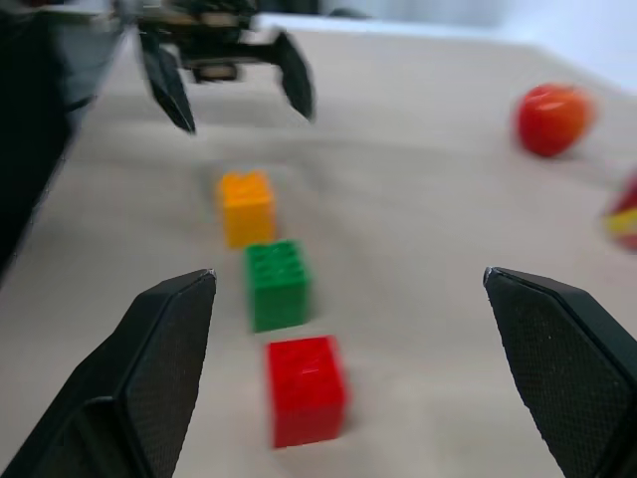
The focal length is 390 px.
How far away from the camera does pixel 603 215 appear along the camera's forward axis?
1.074ft

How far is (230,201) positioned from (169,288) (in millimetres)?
166

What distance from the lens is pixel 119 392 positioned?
0.056 m

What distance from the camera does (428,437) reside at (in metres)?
0.174

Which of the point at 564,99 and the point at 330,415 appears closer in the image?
the point at 330,415

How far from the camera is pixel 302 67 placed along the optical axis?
259 mm

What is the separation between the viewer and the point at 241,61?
11.03 inches

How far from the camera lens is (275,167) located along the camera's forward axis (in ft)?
1.083

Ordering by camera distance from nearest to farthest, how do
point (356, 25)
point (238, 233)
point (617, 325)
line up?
point (617, 325) < point (238, 233) < point (356, 25)

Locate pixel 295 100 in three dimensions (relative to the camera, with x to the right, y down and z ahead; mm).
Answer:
(-12, -90, 255)

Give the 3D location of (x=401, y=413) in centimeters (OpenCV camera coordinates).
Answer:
(4.2, 8.2, 18.4)

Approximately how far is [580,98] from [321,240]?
1.014 feet

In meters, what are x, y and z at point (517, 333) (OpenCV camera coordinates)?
(0.045, 0.021, 0.086)

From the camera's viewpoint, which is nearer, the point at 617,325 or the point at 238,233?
the point at 617,325

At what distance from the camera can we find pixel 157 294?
76mm

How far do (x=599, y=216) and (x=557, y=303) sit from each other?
1.046 feet

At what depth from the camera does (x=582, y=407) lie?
0.066 meters

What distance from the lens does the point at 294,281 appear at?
20.0 centimetres

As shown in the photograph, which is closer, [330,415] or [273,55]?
[330,415]

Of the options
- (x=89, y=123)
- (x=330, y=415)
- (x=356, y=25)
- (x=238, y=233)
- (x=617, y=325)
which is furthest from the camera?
(x=356, y=25)

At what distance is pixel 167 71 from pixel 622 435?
0.864 ft

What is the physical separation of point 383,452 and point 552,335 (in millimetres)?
124

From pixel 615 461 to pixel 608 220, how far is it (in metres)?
0.309
